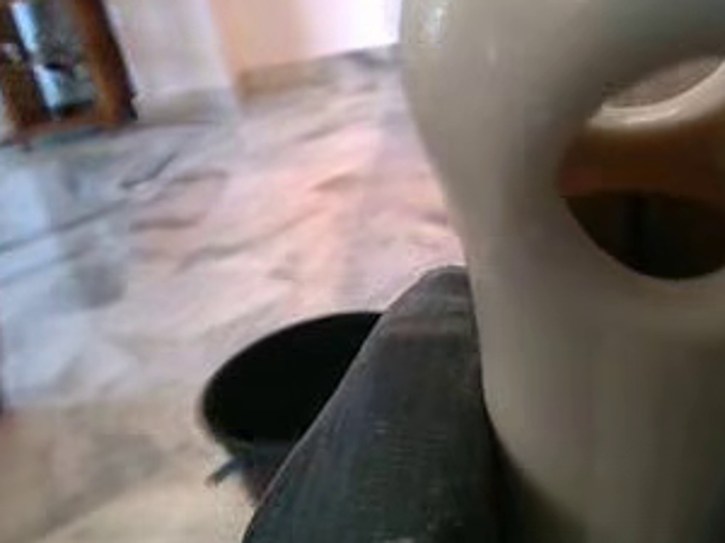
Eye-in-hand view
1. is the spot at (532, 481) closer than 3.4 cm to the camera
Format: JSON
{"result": false}
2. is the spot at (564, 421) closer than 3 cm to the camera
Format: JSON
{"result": false}
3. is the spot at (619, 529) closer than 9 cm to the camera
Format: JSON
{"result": true}
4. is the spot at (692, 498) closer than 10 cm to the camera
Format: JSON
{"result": true}
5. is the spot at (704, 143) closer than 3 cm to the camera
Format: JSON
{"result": false}
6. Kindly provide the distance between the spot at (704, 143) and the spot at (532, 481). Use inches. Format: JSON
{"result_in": 1.1}
